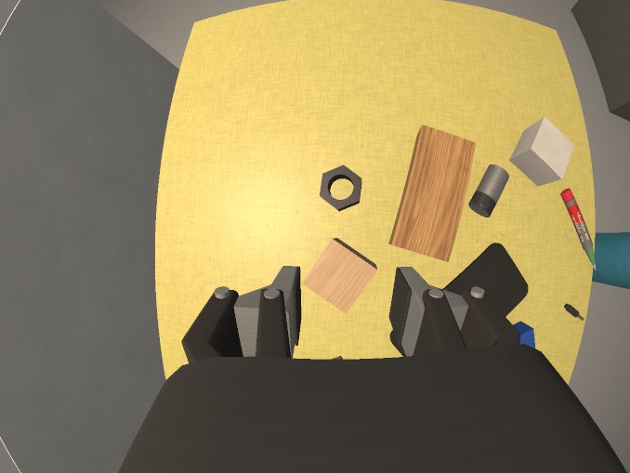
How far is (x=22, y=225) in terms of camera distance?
20.0 centimetres

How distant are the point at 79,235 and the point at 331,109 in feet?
1.289

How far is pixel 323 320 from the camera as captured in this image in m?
0.283

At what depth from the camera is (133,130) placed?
38.7cm

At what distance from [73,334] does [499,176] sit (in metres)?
0.582

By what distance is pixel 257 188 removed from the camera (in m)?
0.295

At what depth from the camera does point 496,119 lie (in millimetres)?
245

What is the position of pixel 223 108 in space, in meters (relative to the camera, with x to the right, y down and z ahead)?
(-0.116, -0.161, 0.305)

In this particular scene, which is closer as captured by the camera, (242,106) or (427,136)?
(427,136)

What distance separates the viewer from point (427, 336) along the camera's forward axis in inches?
2.52

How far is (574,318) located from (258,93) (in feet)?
1.613

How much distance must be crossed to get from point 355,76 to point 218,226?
23.5 cm

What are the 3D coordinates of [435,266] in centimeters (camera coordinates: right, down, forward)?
(12.4, 3.1, 26.1)

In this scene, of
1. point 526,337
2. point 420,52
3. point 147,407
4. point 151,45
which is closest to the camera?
point 526,337

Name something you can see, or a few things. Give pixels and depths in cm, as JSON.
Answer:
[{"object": "block", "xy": [434, 193], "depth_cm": 23.3}, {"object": "cube", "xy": [340, 275], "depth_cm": 23.2}, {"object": "plug", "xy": [572, 311], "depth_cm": 21.8}, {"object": "marker", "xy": [579, 224], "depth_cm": 21.3}, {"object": "nut", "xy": [334, 177], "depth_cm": 26.4}, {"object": "battery", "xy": [489, 190], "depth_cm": 22.7}]

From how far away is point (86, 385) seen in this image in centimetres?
27.9

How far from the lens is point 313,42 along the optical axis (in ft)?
0.930

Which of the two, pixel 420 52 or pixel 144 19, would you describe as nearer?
pixel 420 52
